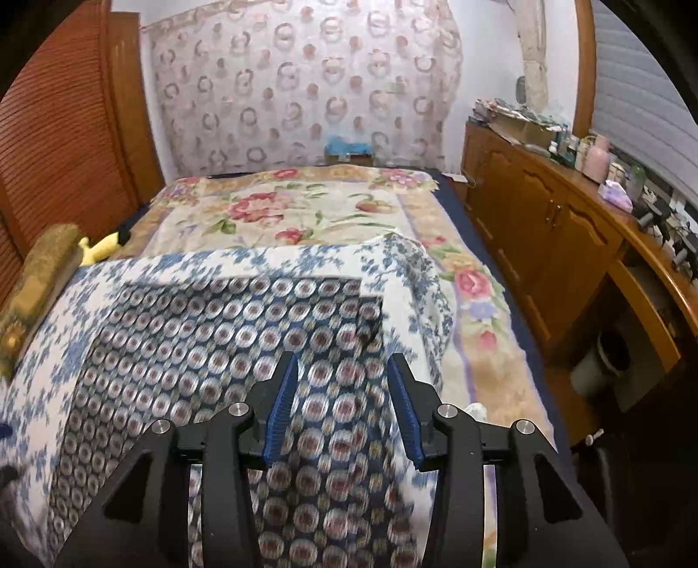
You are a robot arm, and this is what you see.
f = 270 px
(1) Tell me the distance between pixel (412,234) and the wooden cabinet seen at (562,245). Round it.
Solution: About 0.68 m.
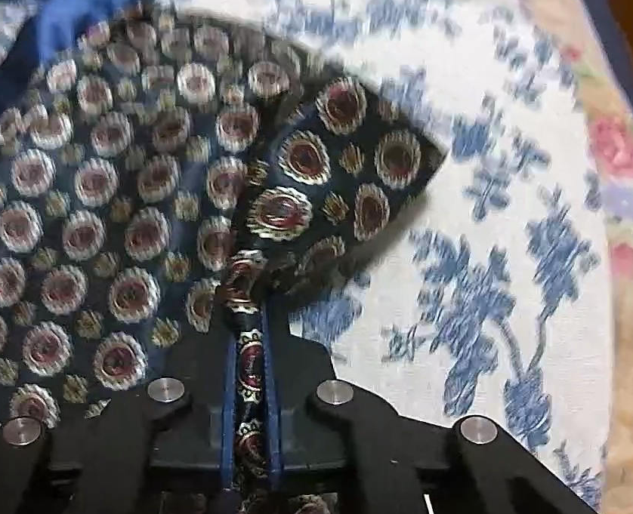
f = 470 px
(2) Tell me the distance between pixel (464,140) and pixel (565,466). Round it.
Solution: About 0.12 m.
